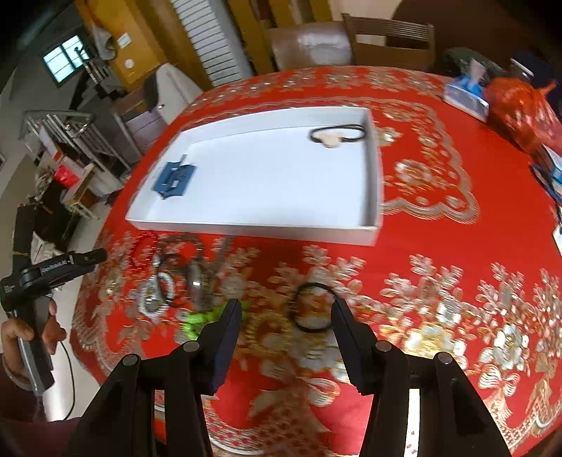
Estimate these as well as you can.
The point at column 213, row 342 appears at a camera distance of 8 cm.
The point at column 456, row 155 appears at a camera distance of 21 cm.
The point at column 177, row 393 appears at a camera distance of 5 cm.
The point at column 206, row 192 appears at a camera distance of 28 cm.
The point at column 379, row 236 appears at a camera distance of 19 cm.
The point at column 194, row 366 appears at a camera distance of 7 cm.
